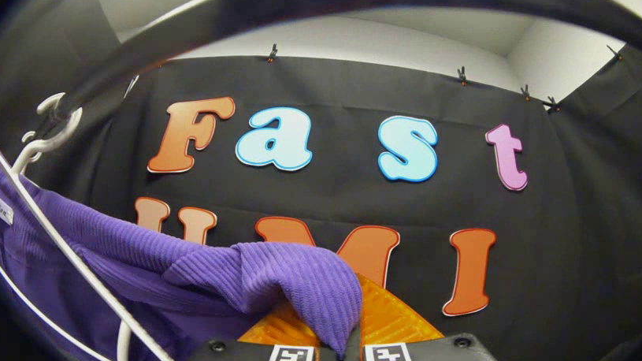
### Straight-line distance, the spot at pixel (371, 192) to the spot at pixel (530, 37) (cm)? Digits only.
246.6

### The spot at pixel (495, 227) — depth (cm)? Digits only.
64.3

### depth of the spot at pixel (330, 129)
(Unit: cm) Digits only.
78.0

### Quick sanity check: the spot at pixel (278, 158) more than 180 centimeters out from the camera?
No

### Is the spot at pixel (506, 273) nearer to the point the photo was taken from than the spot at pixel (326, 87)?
Yes

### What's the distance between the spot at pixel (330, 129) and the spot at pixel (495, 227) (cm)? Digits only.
64.2

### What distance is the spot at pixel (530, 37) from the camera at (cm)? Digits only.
136.3

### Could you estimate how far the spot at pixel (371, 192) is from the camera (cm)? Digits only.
69.4

